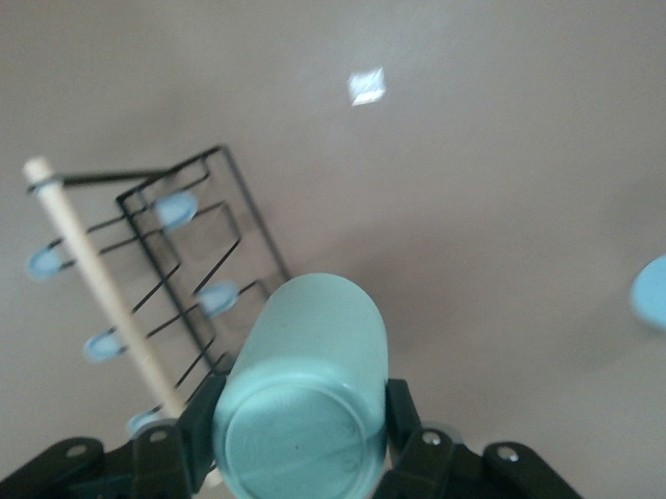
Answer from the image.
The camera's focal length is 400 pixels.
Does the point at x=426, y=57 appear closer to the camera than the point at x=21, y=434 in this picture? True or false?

True.

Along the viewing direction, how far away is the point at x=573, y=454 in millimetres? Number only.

453

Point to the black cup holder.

x=176, y=291

